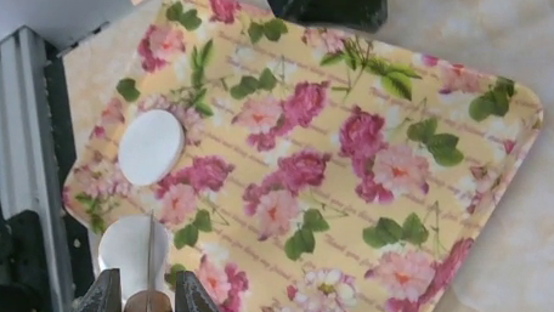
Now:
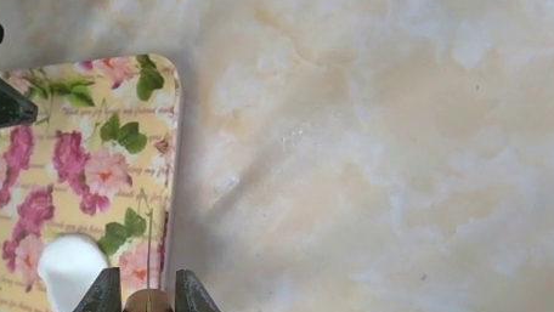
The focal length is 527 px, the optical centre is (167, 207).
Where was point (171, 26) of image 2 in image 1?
out of view
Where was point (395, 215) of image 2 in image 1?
out of view
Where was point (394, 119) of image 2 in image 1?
out of view
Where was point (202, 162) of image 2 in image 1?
[552, 197]
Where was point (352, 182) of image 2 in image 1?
out of view
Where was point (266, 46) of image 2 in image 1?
out of view
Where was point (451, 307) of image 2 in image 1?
out of view
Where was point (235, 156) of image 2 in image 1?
out of view
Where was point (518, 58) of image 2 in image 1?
out of view
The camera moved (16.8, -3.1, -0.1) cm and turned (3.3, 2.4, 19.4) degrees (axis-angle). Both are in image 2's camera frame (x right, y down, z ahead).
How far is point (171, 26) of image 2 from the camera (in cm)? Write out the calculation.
Match in image 1: out of view, so can't triangulate
Depth by eye ~ 31.6 cm
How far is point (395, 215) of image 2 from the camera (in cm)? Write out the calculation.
Match in image 1: out of view, so can't triangulate
Depth by eye ~ 23.9 cm
